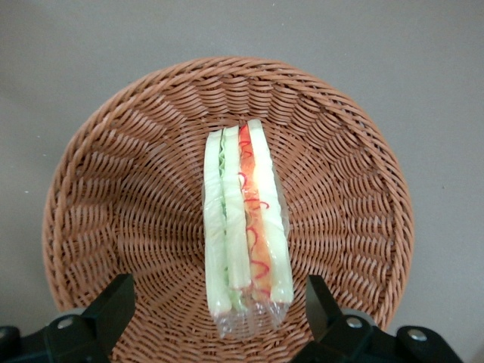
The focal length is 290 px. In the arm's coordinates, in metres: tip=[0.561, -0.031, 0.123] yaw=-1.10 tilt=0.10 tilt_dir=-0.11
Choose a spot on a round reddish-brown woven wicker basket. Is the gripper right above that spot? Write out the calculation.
Round reddish-brown woven wicker basket: at (123, 207)
Going straight down, the gripper lands at: (222, 279)
Offset right in the picture ≈ -0.091 m
Offset up in the picture ≈ 0.024 m
Picture right, in the arm's axes = (cos(yaw), sin(yaw)) = (cos(-1.10), sin(-1.10)) = (0.454, -0.891)
Picture up, in the arm's axes = (-sin(yaw), cos(yaw)) = (0.891, 0.454)
Move = offset right × picture right + offset up × picture up = -0.091 × (0.454, -0.891) + 0.024 × (0.891, 0.454) = (-0.020, 0.092) m
Target = tip + move = (0.561, -0.031) + (-0.020, 0.092) = (0.541, 0.061) m
Distance to move = √((-0.020)² + 0.092²) = 0.094 m
Lined up (within 0.02 m)? 0.094 ≥ 0.02, so no
